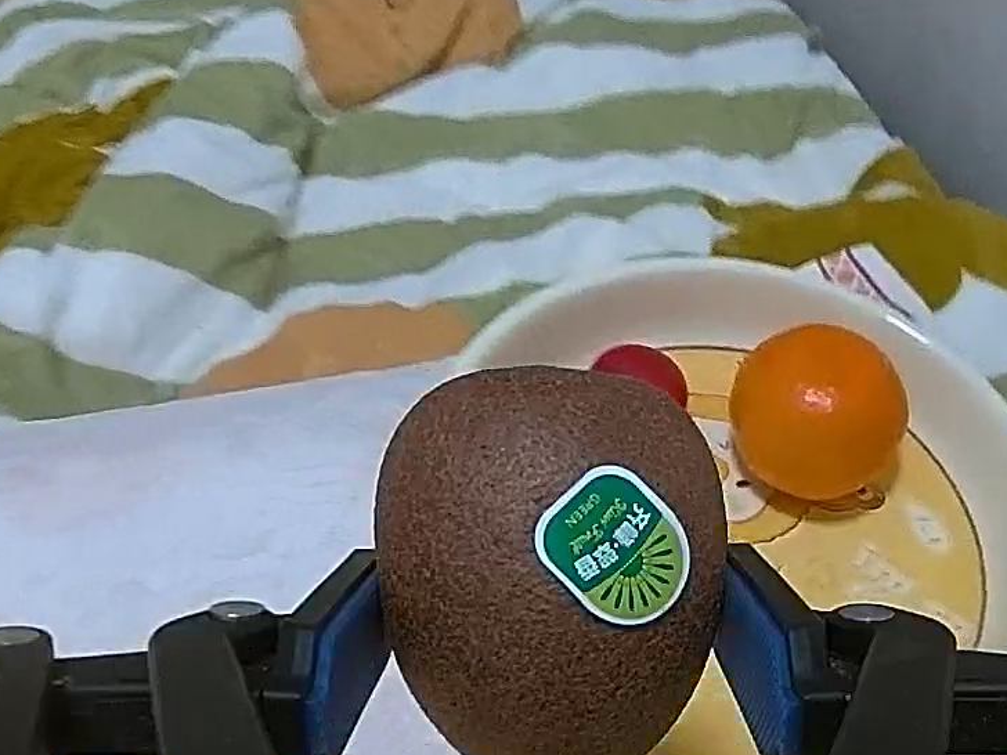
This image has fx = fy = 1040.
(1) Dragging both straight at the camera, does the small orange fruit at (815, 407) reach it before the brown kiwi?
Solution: No
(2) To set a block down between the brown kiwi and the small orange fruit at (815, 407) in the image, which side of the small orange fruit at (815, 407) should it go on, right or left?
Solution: Left
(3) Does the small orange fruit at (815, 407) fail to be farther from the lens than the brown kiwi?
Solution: No
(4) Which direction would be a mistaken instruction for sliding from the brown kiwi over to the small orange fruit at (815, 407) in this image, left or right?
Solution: Left
